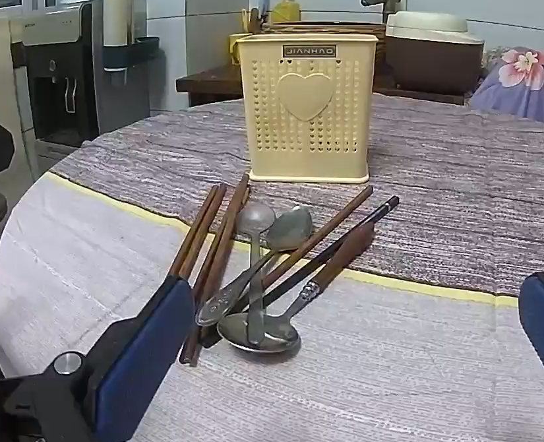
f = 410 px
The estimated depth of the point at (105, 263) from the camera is 32cm.
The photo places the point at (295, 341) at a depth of 23cm.
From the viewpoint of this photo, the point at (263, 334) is 23cm away.
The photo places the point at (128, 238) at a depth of 36cm.
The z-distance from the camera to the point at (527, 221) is 33cm.
